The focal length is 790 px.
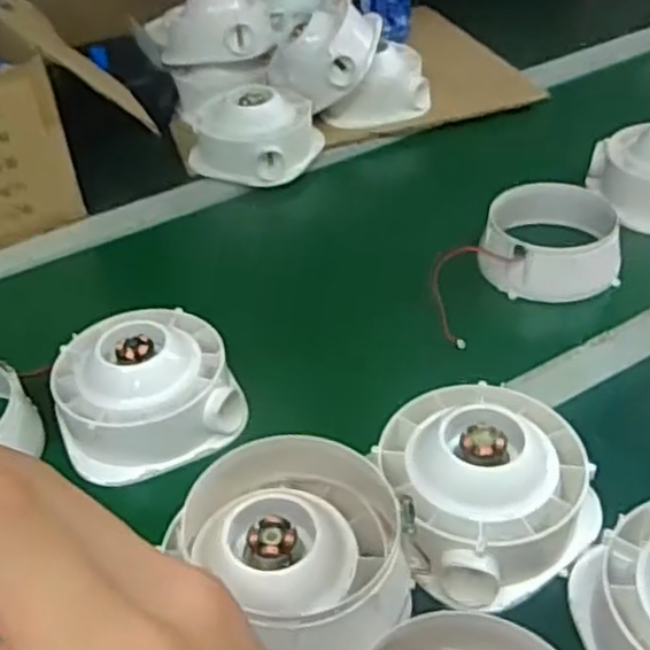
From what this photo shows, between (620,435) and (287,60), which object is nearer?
(620,435)

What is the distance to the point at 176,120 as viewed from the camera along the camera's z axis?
38.04 inches

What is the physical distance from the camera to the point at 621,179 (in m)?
0.789

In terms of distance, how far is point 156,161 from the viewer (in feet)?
2.865

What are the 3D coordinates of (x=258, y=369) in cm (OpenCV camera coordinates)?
(-7.6, 5.1, 90.5)

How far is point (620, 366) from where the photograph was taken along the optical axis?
1.999 feet

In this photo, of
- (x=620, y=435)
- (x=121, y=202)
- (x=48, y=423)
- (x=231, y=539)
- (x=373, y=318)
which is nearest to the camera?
(x=231, y=539)

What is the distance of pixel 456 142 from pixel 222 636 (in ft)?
2.896

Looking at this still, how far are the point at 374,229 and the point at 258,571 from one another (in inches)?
22.59

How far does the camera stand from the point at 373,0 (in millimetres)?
1076

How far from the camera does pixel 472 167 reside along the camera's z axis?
3.254 feet

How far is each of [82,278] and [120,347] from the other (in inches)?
11.62

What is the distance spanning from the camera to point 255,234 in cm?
87.7

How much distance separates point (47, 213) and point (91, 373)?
293mm

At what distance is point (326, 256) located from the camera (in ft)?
2.989

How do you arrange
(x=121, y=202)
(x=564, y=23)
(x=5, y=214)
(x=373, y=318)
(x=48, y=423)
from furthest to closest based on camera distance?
(x=564, y=23), (x=373, y=318), (x=121, y=202), (x=5, y=214), (x=48, y=423)

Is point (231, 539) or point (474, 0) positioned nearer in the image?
point (231, 539)

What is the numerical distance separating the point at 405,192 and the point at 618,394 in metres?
0.436

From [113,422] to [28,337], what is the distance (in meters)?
0.325

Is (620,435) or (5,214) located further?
(5,214)

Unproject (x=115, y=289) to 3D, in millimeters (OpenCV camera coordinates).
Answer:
(-229, -38, 865)

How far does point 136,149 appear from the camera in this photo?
85.1 centimetres

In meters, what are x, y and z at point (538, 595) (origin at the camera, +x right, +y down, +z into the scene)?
(0.127, 0.162, 0.467)
